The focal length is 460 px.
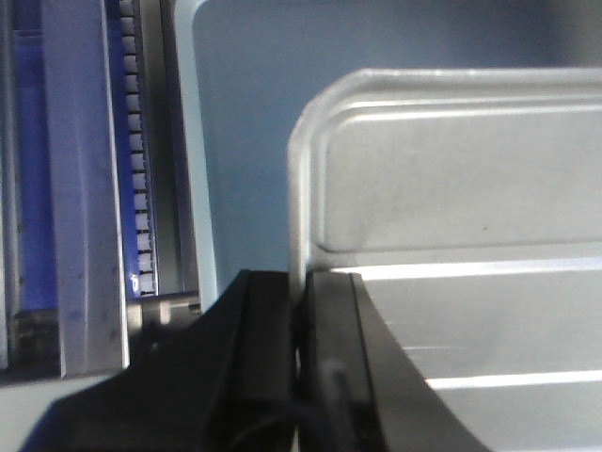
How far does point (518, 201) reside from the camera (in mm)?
141

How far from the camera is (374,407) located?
6.6 centimetres

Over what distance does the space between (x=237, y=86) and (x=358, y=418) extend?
0.860 feet

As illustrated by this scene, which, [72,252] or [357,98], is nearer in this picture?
[357,98]

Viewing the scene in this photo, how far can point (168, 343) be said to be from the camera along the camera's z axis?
0.258 ft

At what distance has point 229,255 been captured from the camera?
0.934 feet

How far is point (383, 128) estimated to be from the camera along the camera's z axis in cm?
12.1

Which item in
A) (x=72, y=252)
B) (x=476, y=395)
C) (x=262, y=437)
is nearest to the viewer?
(x=262, y=437)

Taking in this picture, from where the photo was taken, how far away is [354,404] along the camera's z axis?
0.225ft

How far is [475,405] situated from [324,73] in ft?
0.715

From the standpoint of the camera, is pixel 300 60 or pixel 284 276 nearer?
pixel 284 276

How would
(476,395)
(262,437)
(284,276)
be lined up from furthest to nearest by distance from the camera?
(476,395) → (284,276) → (262,437)

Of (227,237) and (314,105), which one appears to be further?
(227,237)

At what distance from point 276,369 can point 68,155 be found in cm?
24.6

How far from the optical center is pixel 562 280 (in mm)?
156

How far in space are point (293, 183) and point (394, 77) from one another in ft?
0.115

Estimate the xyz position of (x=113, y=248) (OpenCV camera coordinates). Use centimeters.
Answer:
(-10.3, 2.6, 27.5)

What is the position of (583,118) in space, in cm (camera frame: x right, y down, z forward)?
(7.9, -2.3, 12.6)

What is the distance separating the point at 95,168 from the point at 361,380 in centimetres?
24.7

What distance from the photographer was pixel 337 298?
99mm

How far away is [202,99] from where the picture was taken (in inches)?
11.69

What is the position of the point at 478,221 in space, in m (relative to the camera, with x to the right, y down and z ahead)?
(0.058, 0.005, 0.143)

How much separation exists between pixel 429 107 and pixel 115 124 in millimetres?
230
